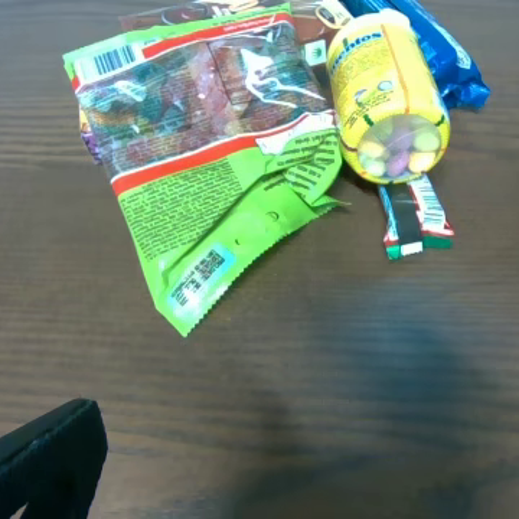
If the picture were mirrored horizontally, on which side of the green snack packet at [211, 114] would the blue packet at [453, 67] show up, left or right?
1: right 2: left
2

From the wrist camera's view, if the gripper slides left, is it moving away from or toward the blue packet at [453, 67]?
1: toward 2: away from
2

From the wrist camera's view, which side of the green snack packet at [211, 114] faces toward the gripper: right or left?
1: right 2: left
1

